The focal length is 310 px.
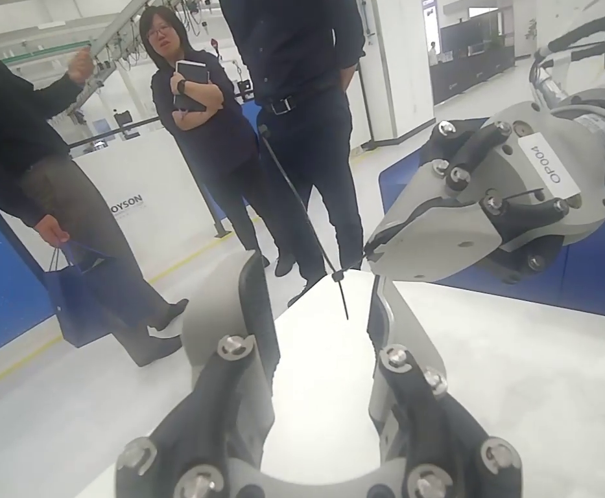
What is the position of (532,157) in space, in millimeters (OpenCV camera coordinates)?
(105, -42, 138)

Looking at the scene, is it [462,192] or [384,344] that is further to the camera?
[462,192]

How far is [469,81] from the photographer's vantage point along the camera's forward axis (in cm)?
529.4

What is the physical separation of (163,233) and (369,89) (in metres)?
3.117

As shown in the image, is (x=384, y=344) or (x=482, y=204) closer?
(x=384, y=344)

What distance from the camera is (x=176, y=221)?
3.173 meters

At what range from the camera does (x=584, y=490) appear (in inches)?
8.02

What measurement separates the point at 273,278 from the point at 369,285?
67.24 inches

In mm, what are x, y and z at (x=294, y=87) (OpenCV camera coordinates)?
(-28, -557, 1134)

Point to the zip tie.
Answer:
(339, 276)

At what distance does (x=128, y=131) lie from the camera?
3052mm

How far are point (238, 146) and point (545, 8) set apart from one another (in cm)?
607.7

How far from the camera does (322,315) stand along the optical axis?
1.728ft

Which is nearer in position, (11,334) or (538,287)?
(538,287)

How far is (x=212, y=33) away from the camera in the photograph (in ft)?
15.998

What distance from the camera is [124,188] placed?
283.4 cm

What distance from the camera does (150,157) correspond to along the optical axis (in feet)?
9.601

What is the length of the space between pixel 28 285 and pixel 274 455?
9.391ft
